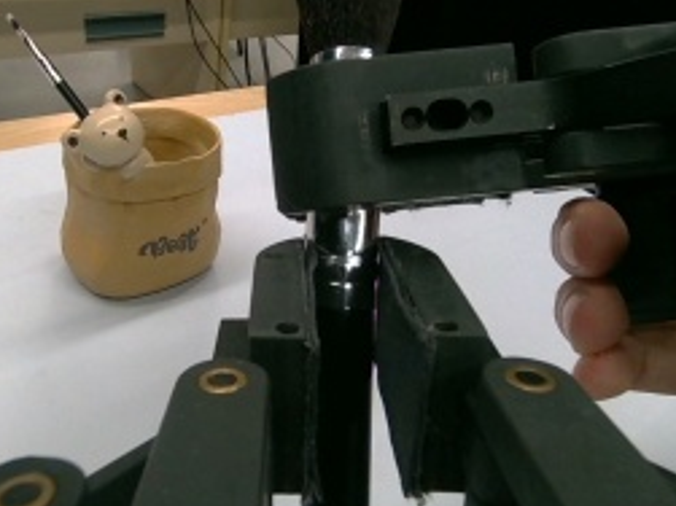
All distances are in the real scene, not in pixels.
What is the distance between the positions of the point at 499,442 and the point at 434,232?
346 mm

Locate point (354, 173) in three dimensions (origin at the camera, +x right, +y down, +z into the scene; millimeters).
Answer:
(2, -13, 97)

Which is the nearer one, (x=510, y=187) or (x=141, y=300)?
(x=510, y=187)

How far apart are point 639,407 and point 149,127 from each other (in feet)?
0.961

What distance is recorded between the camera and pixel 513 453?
0.062 metres

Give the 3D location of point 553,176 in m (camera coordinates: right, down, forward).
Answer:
(0.035, -0.013, 0.099)

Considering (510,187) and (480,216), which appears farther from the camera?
(480,216)

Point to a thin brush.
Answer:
(47, 63)

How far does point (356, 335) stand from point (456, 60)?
0.047 m

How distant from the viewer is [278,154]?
103 mm

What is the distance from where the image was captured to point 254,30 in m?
1.653

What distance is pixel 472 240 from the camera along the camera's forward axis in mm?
406

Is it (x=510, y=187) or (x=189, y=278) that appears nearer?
(x=510, y=187)

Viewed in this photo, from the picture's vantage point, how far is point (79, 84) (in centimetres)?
201.5

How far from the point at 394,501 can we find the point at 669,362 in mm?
126

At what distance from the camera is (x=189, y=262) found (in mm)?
306

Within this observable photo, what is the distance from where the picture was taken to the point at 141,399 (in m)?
0.251

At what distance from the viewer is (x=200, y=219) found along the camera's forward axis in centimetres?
29.8
